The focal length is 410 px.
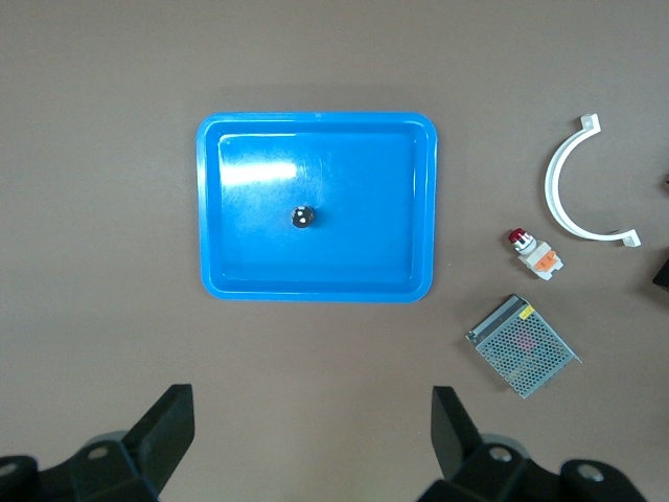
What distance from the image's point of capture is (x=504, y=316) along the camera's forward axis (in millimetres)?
584

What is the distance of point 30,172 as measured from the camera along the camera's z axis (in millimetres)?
598

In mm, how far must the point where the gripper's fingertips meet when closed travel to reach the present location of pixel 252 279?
463

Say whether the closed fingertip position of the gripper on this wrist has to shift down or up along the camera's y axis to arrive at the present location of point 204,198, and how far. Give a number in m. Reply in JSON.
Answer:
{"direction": "up", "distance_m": 0.143}

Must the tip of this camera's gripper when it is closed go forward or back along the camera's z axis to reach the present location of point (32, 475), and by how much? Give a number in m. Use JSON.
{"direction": "back", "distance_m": 0.065}

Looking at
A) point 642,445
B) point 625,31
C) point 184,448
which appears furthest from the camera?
point 642,445

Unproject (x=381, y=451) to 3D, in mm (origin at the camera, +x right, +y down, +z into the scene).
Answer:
(69, 313, 646)

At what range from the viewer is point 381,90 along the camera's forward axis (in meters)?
0.57

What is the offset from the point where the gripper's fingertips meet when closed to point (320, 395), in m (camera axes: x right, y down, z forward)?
(-0.017, 0.158, 0.471)

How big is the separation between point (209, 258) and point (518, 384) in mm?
485

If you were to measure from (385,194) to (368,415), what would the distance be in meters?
0.35

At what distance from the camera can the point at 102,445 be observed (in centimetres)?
10.8

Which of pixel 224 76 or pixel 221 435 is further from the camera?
pixel 221 435

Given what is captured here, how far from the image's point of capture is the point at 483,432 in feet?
2.09

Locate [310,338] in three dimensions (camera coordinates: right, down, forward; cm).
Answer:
(-4.1, 12.7, 62.3)

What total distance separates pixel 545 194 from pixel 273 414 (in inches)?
20.94

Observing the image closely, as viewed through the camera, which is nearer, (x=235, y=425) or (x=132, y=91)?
(x=132, y=91)

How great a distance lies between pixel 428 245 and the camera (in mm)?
571

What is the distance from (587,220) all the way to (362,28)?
1.396 feet

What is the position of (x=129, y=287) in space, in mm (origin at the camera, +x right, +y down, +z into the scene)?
(-320, 48, 619)

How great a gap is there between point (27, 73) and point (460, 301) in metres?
0.71

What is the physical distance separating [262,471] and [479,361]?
0.39 m

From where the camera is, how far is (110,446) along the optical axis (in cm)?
10.8

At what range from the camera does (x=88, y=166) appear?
1.952ft

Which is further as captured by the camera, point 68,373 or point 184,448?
point 68,373

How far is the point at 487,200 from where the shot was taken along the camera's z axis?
1.931ft

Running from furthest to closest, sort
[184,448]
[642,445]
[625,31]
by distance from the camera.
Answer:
[642,445], [625,31], [184,448]
